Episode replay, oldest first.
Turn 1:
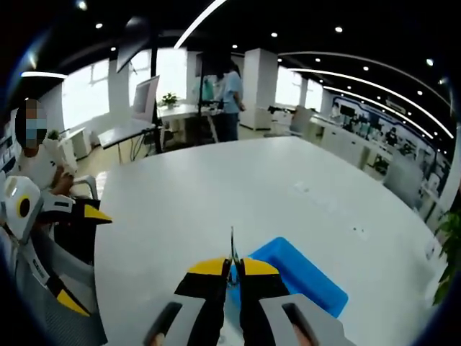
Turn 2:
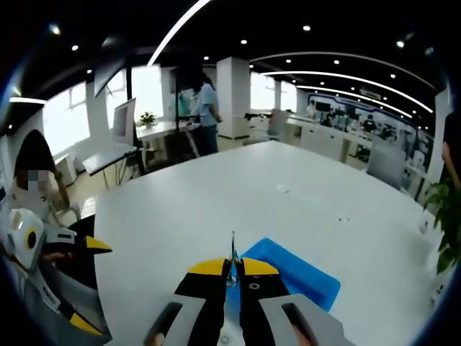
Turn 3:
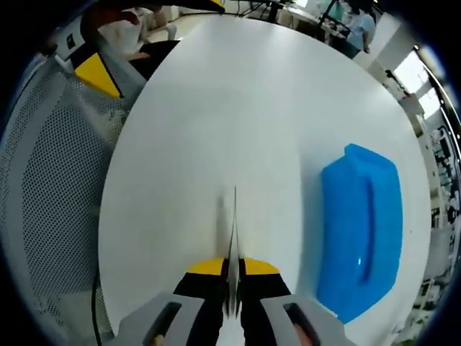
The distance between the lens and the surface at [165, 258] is 0.12 metres.
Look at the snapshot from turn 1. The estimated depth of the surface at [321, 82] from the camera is 4.24 metres.
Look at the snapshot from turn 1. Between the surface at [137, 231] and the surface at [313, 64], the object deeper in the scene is the surface at [313, 64].
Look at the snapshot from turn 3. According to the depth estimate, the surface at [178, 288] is 0.06 metres from the camera.
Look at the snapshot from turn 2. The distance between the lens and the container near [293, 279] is 0.22 metres.
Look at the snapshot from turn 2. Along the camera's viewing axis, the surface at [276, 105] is 4.87 metres out.
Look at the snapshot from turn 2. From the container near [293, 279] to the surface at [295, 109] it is 6.45 metres.
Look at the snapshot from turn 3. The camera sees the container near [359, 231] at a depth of 0.08 metres.
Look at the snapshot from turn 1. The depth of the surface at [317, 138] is 3.38 metres.
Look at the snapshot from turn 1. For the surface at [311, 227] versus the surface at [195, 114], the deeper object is the surface at [195, 114].
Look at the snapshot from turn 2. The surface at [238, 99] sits 3.46 metres from the camera.
